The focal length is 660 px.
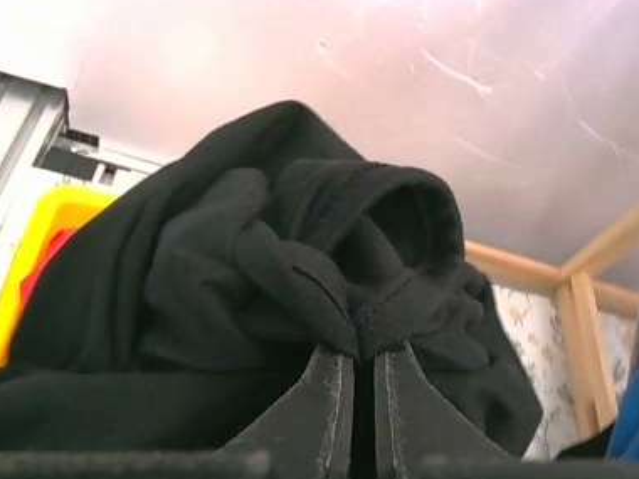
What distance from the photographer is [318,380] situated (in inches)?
4.19

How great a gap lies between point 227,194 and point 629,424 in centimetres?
23.3

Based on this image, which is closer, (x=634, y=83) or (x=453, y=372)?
(x=453, y=372)

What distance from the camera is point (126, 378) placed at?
0.143m

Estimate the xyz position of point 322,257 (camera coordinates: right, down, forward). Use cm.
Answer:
(0.1, 0.4, 14.0)

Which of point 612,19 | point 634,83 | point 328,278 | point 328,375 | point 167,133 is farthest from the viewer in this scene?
point 167,133

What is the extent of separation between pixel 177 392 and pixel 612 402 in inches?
17.57

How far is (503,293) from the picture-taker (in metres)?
0.552

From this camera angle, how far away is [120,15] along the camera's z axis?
1.518 ft

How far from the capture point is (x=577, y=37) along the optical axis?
42.4cm

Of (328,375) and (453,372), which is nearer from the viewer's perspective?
(328,375)

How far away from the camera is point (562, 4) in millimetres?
407

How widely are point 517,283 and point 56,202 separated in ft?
1.197

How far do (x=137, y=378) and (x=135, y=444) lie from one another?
13 mm

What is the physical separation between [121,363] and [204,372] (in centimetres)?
1.9

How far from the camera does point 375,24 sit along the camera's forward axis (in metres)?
0.439

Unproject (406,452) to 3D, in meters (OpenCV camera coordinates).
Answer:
(0.010, 0.025, 0.076)

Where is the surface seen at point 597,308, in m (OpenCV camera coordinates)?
(0.250, 0.062, 0.574)

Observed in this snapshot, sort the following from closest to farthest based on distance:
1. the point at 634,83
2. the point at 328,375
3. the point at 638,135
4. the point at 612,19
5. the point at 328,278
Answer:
the point at 328,375
the point at 328,278
the point at 612,19
the point at 634,83
the point at 638,135

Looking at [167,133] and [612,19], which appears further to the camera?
[167,133]

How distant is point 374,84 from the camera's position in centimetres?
47.7

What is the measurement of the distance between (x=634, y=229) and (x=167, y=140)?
0.380 m

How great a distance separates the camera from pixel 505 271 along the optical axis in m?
0.551
